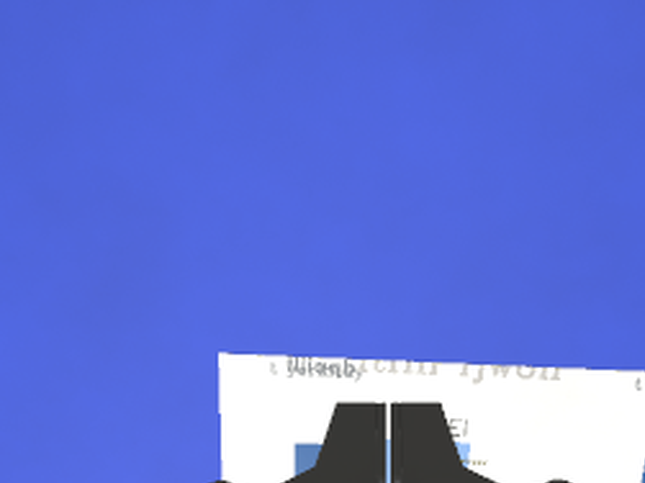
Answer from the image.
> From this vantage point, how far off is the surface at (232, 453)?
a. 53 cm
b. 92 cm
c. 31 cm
c. 31 cm
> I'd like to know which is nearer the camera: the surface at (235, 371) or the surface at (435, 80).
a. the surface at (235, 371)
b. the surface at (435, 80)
b. the surface at (435, 80)
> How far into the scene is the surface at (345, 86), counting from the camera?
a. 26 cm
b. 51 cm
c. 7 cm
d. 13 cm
a. 26 cm
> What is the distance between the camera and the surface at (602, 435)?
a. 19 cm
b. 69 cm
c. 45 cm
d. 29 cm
d. 29 cm
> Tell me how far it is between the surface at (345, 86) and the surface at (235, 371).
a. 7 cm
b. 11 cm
b. 11 cm
